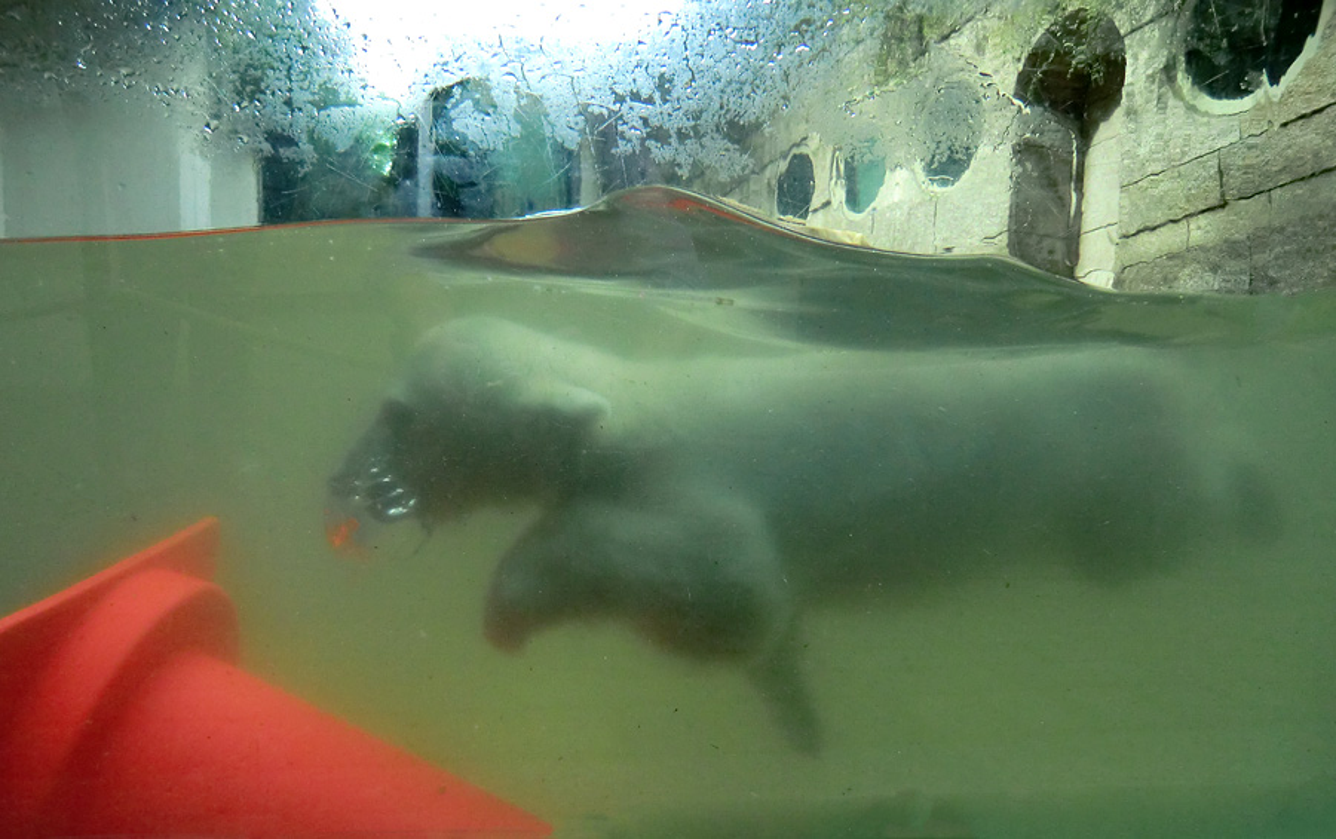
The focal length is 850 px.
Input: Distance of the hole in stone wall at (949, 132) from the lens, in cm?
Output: 354.2 centimetres
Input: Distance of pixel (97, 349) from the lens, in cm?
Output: 373.6 centimetres
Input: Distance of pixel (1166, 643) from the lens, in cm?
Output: 378.9 centimetres
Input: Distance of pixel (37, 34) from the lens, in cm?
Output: 339.3 centimetres
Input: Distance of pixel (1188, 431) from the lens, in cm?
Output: 408.8 centimetres
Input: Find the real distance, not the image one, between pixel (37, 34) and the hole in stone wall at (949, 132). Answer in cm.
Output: 371.2 centimetres
